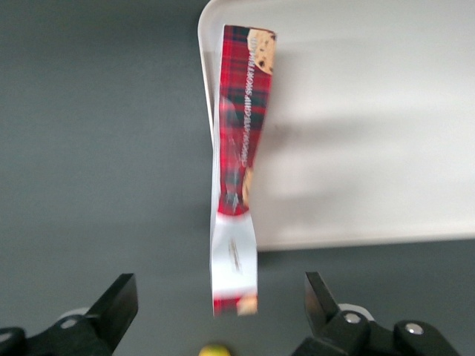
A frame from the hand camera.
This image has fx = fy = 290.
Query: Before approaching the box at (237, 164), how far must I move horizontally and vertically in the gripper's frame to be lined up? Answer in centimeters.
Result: Right by 1.1 centimeters / up by 5.5 centimeters.
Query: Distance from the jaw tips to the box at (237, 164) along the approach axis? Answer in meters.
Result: About 0.068 meters.
